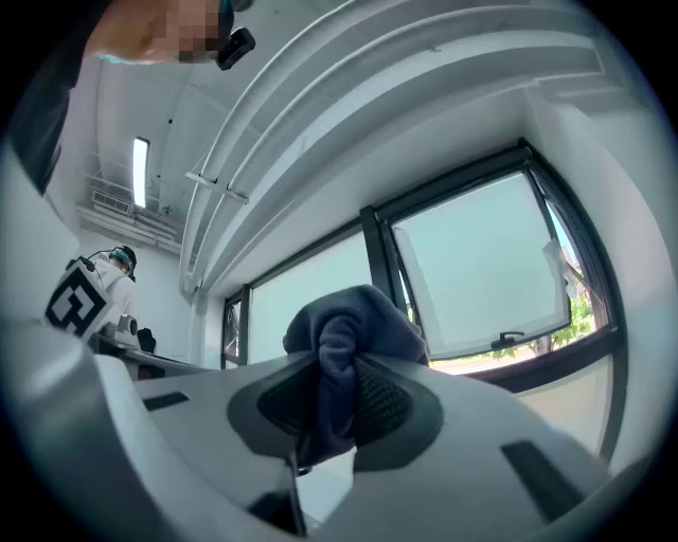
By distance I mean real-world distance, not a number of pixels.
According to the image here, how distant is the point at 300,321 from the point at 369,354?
0.174ft

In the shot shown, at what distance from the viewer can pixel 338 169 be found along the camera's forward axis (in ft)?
2.09

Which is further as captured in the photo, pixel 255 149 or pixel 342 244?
pixel 342 244

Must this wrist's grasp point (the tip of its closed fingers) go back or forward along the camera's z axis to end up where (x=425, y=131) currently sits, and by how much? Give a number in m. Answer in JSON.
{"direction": "forward", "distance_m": 0.350}

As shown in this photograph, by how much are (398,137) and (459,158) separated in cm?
32.9

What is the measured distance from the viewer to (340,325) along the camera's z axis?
10.1cm

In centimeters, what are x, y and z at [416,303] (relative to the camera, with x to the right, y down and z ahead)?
(40.3, 17.2, 79.9)

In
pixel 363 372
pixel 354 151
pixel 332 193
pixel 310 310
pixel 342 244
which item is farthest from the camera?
pixel 342 244

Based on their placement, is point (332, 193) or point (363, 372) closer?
point (363, 372)

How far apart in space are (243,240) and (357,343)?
1.39 m

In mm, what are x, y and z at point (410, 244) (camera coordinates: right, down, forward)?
(380, -149, 832)

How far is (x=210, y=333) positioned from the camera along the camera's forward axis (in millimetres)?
1881

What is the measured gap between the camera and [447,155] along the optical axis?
0.54m

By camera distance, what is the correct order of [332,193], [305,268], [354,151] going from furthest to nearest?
[305,268] > [332,193] > [354,151]

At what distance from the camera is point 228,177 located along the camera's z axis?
77.3 cm

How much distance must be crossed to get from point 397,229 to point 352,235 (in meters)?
0.28

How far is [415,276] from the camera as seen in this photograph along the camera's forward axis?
2.663ft

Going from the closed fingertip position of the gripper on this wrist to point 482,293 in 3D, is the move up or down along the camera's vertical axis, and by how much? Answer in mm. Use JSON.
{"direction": "down", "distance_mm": 55}

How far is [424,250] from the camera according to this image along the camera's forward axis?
792 mm

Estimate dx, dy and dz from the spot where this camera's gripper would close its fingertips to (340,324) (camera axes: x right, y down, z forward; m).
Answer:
(0.007, -0.018, -0.005)

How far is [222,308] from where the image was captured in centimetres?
214.1

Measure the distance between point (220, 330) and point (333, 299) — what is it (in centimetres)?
278.1

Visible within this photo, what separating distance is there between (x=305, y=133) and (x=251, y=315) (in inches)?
69.05

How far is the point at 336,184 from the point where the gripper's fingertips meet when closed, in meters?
0.74

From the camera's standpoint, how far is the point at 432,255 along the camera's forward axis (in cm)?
76.5

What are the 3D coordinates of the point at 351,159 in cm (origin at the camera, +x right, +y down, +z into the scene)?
(4.2, -47.4, 59.6)

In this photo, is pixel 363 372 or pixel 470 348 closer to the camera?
pixel 363 372
